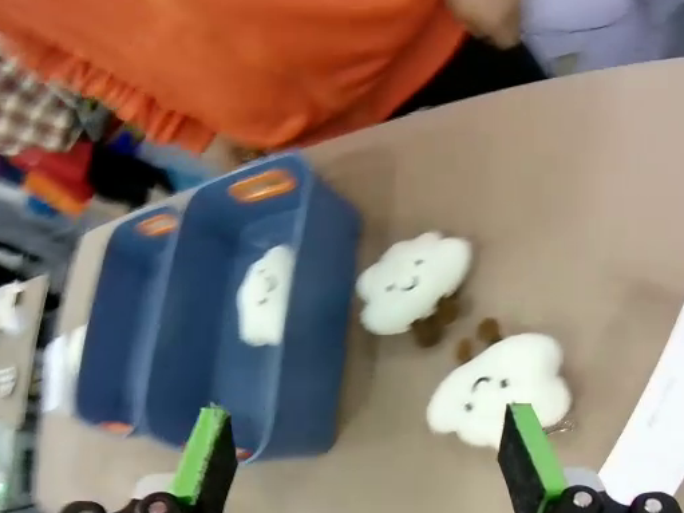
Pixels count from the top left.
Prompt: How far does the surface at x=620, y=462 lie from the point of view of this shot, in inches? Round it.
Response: 9 inches

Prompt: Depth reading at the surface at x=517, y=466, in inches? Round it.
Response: 4 inches

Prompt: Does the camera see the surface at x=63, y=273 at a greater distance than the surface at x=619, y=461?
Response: Yes

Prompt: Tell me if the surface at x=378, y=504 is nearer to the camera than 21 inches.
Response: Yes

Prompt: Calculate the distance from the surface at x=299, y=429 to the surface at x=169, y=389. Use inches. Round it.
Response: 8 inches

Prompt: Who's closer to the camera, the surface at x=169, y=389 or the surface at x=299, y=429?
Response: The surface at x=299, y=429

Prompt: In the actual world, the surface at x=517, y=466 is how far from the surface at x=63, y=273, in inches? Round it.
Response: 136 inches

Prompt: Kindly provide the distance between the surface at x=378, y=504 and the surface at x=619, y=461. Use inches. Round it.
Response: 8 inches

